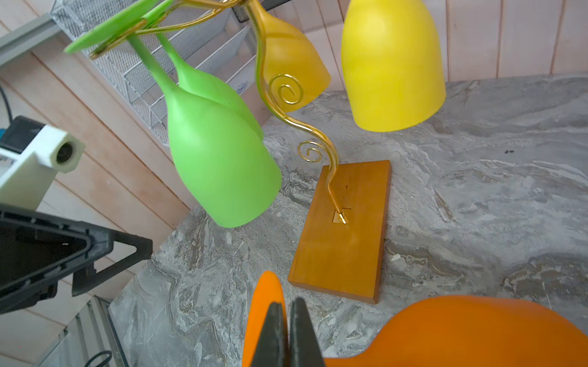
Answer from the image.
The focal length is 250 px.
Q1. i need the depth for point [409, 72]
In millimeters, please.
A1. 196 mm.

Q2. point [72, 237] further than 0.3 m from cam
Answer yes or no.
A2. No.

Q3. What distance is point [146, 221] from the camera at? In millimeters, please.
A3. 638 mm.

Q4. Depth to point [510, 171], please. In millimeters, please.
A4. 352 mm.

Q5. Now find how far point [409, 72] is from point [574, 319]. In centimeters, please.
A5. 25.6 cm.

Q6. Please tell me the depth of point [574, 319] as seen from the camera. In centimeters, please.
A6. 24.4 cm.

